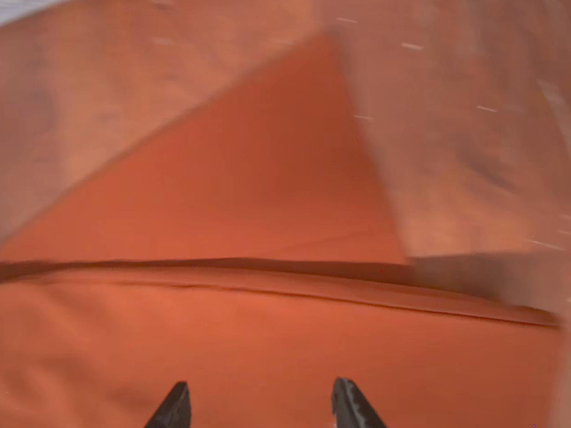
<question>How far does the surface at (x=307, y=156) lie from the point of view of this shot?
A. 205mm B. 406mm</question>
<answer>A</answer>
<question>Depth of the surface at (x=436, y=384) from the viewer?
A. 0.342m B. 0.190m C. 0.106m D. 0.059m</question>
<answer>B</answer>
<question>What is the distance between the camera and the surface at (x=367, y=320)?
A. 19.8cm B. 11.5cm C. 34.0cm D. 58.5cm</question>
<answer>A</answer>
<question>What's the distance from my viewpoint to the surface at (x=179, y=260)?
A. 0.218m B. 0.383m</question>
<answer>A</answer>
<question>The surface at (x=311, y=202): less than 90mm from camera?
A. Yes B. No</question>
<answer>B</answer>
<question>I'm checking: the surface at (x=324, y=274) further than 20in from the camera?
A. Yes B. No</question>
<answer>B</answer>
